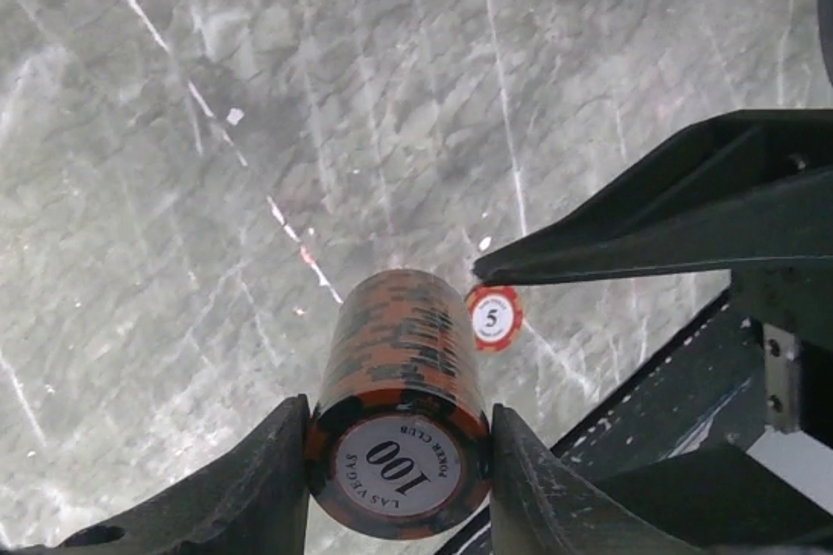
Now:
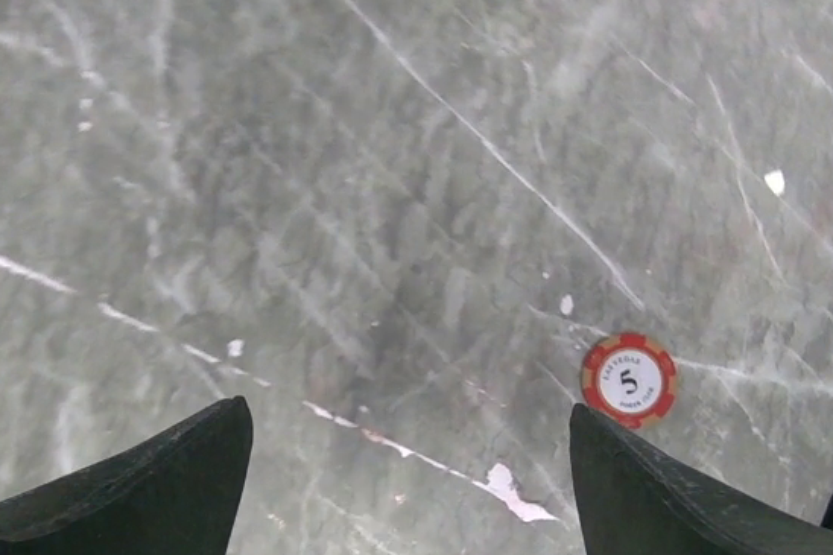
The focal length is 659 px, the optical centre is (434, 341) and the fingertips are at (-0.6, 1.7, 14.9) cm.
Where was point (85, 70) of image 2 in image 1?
out of view
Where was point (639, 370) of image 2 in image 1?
[502, 314]
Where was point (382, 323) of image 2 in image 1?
[360, 174]
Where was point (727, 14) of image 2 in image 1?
[674, 118]
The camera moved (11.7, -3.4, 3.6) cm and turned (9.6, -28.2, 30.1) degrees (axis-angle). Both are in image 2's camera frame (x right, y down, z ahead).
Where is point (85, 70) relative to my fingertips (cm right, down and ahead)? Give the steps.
Same point in image 1: out of view, so can't triangulate
Depth by eye: about 29.3 cm
Right of the camera: about -15.7 cm
Down from the camera: about -12.2 cm
Offset = (right, down, depth) - fingertips = (-15.7, -12.2, 29.3) - (-0.6, 1.7, 14.9) = (-15.1, -13.9, 14.4) cm
If I closed now, would that point be between the fingertips? no
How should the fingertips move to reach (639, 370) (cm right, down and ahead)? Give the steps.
Same point in image 1: (502, 314)
Lens distortion: small
With the camera's turn undone = (502, 314) rotated by (-9.6, 28.2, -30.1) degrees = (866, 295)
Disparity in x = 866 - 639 = 227 px
Pixels from centre = 866 - 434 = 432 px
Depth = (focal length * move right - pixels from centre * move ahead) / disparity = (659 * 11.7 - 432 * 3.6) / 227 = (7710.3 - 1555.2) / 227 = 6155.1 / 227 = 27.1 cm
Right of the camera = (x - centre x) * depth / focal length = (639 - 434) * 27.1 / 659 = 8.4 cm
Down from the camera = (y - centre y) * depth / focal length = (370 - 341) * 27.1 / 659 = 1.2 cm
Offset = (right, down, depth) - fingertips = (8.4, 1.2, 27.1) - (-0.6, 1.7, 14.9) = (9.0, -0.5, 12.2) cm
If I closed now, would that point be between the fingertips? no
